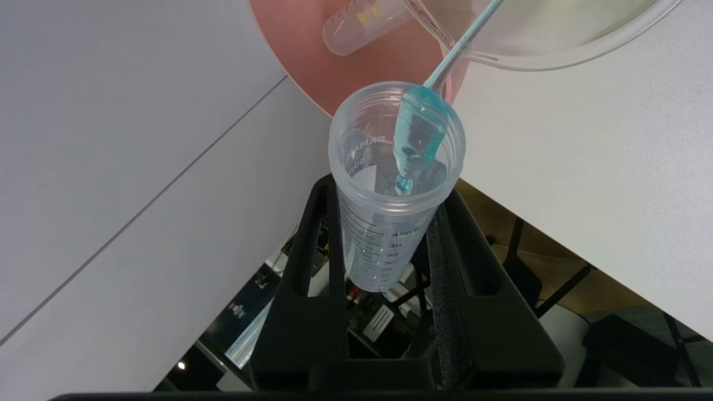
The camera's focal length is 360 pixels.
the spot at pixel (32, 260) to the pink bowl at (312, 61) dist (m): 0.274
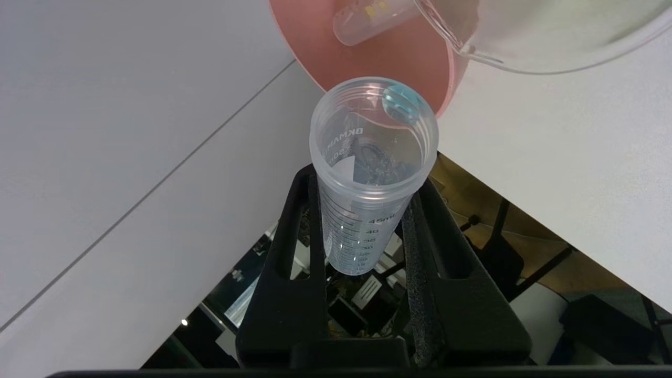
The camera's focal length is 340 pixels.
the spot at pixel (363, 66) to the bowl at (399, 58) dist (m): 0.030
